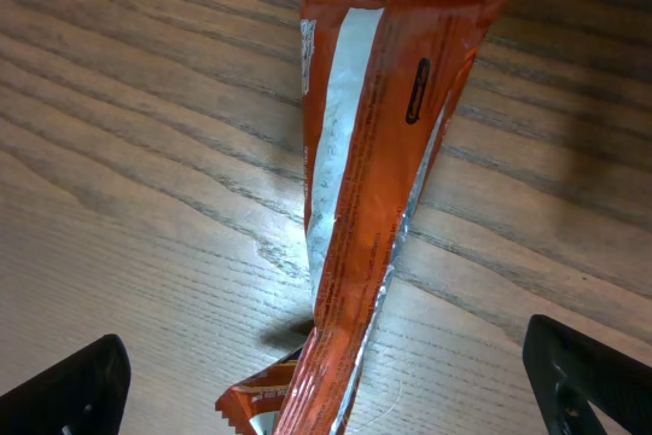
Q: Given the gripper's current pointing direction, how far ahead of the fingertips is the packet seen at column 389, row 48, in inches?
A: 1.0
Q: sideways and vertical correction to aim the gripper at the packet seen at column 389, row 48, in inches? Use signs: + is right and down.
A: (0.7, -2.7)
